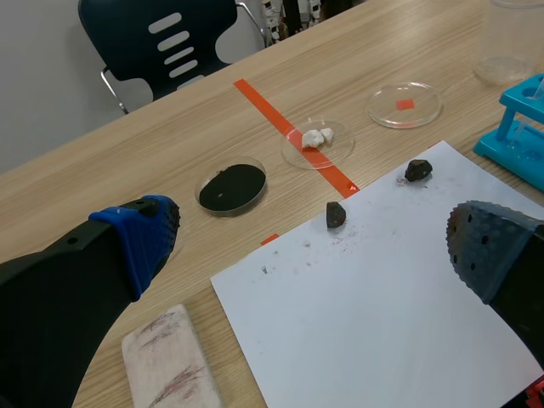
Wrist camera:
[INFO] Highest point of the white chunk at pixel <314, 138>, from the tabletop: 1.6 centimetres.
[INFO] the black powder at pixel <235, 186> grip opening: 7.5 centimetres.
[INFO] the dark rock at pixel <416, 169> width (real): 2.5 centimetres.
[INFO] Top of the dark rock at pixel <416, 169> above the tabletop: 2.1 centimetres.
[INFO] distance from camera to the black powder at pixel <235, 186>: 39.4 centimetres.
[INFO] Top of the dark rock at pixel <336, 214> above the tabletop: 2.1 centimetres.
